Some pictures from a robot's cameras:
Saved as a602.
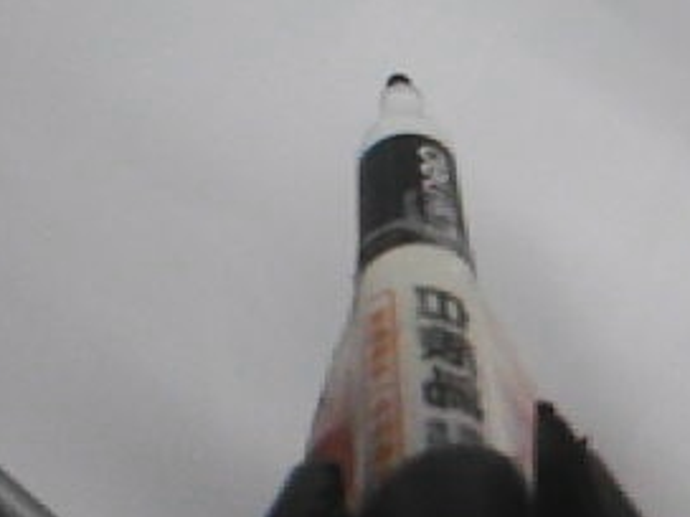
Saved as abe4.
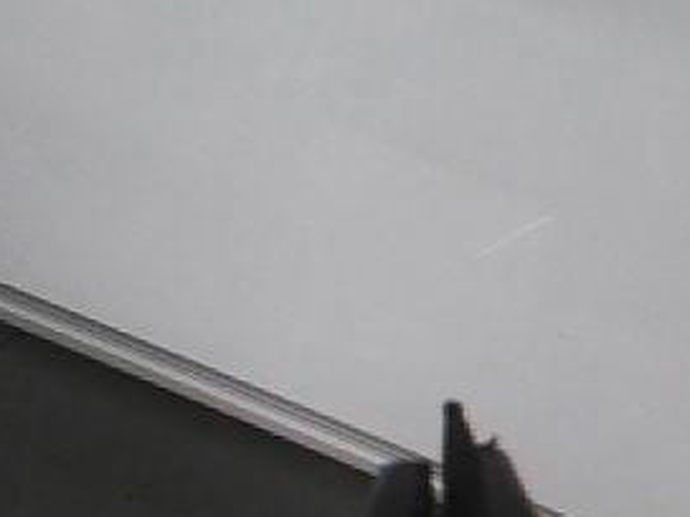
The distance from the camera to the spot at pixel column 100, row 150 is 0.476 m.
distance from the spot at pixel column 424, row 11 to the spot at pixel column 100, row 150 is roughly 0.145 m
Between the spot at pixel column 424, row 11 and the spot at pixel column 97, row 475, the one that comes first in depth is the spot at pixel column 424, row 11.
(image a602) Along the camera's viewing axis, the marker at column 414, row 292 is 0.147 m out.
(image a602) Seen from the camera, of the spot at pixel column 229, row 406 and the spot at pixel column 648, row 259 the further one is the spot at pixel column 229, row 406.
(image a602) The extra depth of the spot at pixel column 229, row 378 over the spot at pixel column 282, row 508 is 0.288 m.
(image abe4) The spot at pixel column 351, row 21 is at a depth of 0.412 m.
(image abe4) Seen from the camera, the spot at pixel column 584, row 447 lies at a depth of 0.464 m.
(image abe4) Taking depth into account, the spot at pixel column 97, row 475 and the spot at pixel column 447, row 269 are 0.837 m apart.
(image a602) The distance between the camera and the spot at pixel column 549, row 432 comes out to 0.120 m.
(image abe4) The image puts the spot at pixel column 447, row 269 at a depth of 0.447 m.
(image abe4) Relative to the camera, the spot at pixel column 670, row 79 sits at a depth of 0.380 m.
